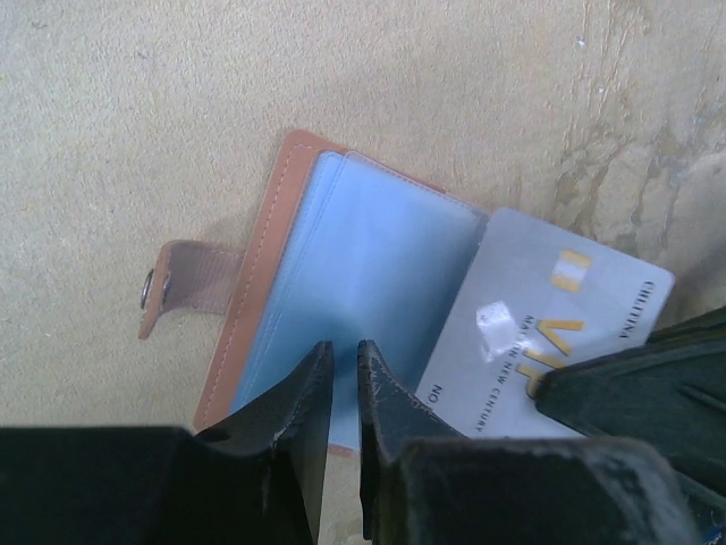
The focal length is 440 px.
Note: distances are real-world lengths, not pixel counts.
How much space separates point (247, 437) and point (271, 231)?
85 millimetres

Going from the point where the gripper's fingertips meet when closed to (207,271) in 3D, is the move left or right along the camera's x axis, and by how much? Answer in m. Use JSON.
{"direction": "left", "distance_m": 0.043}

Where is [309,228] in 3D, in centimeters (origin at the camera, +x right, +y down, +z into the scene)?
(-1.9, -1.5, 14.1)

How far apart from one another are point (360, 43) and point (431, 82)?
28 mm

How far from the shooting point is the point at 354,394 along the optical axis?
155mm

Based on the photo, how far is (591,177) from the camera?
0.179 m

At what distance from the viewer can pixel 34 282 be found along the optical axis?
0.125m

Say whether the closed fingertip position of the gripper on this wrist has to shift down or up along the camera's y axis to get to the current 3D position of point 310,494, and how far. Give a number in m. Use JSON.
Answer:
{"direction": "down", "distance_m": 0.021}

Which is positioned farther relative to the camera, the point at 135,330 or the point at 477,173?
the point at 477,173

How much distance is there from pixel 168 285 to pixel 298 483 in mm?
85

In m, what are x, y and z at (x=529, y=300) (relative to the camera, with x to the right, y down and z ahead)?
(0.047, 0.007, 0.130)

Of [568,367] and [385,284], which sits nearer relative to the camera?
[568,367]

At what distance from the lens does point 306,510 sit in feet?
0.286

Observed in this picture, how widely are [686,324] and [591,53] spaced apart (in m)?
0.108

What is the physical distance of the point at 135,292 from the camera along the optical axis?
0.440ft

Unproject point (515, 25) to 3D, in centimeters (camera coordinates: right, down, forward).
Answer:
(5.3, -9.0, 15.7)

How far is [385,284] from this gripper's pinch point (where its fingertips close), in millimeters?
26

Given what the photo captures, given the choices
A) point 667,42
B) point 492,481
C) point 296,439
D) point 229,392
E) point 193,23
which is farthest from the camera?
point 667,42

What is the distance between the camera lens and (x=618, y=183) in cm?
18.4

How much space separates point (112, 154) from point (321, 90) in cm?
6.5

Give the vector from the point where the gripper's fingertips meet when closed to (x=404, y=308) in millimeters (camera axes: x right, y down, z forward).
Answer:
(20, -14, 4)

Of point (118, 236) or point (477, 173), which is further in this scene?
point (477, 173)

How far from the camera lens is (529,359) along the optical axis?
130 mm

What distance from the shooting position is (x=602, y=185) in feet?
0.596

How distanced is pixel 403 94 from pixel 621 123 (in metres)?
0.096

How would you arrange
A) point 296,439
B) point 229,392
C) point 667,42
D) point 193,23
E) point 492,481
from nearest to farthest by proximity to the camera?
point 492,481 < point 296,439 < point 193,23 < point 229,392 < point 667,42

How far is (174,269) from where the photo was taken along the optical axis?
0.136 metres
